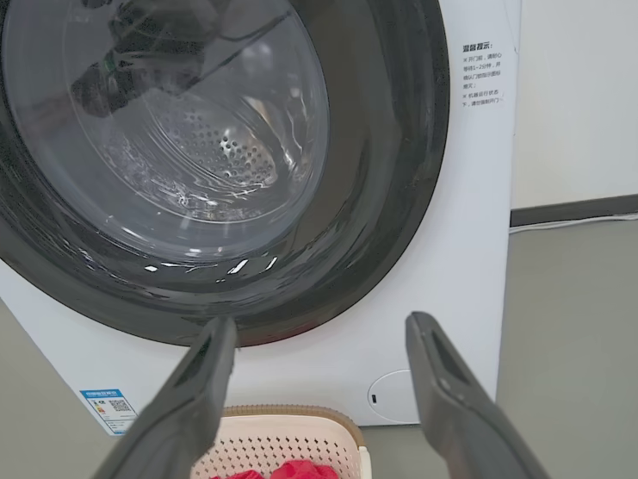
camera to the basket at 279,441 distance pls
0.514 metres
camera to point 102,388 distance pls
0.603 metres
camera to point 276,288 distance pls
0.449 metres
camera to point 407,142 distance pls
0.351 metres
